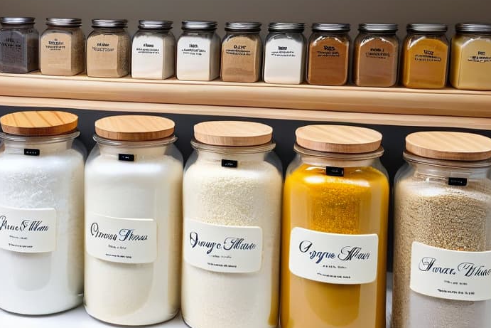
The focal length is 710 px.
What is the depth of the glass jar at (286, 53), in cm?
124.4
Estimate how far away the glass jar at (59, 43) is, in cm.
132.9
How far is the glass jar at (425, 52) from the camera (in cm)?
119.6
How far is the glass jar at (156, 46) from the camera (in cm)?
128.6
